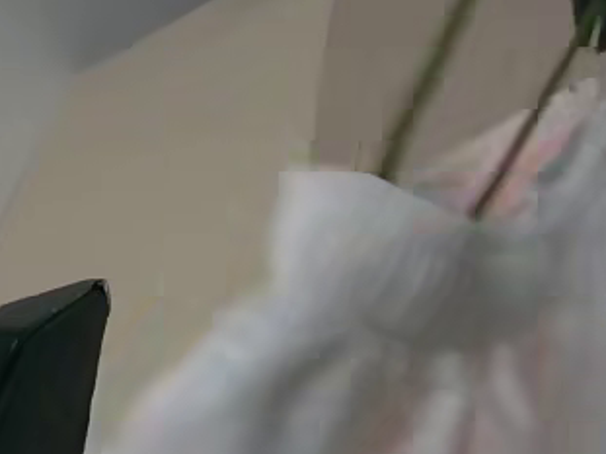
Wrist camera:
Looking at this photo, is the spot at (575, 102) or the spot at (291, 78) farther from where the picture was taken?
the spot at (291, 78)
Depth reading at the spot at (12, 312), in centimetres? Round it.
approximately 8 centimeters
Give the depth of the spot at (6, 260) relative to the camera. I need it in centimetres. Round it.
approximately 69 centimeters
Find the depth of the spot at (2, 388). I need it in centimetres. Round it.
approximately 7 centimeters
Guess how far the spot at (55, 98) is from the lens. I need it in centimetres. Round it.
approximately 87 centimeters
